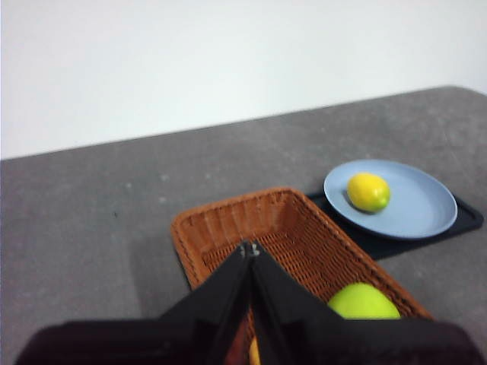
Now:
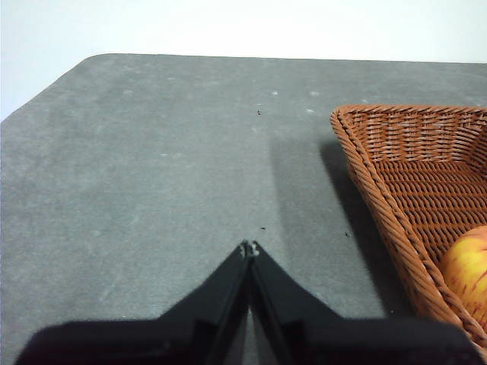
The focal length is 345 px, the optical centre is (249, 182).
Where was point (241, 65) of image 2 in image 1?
[92, 155]
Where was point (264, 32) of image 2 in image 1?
[108, 120]
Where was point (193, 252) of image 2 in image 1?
out of view
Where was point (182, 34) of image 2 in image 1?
[22, 138]
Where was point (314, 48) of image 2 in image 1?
[159, 125]
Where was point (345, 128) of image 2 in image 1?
[179, 238]
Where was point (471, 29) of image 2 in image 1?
[281, 88]
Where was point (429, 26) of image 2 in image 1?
[249, 92]
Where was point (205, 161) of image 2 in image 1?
[69, 290]
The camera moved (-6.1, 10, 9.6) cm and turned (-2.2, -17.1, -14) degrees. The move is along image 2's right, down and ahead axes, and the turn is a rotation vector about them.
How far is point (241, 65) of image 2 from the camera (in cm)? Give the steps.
Match in image 1: (92, 155)
Lens distortion: small
Without the rotation = (92, 155) rotated by (2.2, 17.1, 14) degrees = (215, 122)
Shift in y = 122 - 65 = 57 px
Pixels from centre = 122 - 182 = -60 px
Depth = (focal length * move down - pixels from centre * move ahead) / shift = (345 * 10 - (-60) * 9.6) / 57 = (3450 - (-576)) / 57 = 4026 / 57 = 70.6 cm
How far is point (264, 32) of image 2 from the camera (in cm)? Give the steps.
Match in image 1: (108, 120)
Lens distortion: small
Without the rotation = (108, 120) rotated by (2.2, 17.1, 14) degrees = (236, 92)
Shift in y = 92 - 32 = 60 px
Pixels from centre = 92 - 182 = -90 px
Depth = (focal length * move down - pixels from centre * move ahead) / shift = (345 * 10 - (-90) * 9.6) / 60 = (3450 - (-864)) / 60 = 4314 / 60 = 71.9 cm
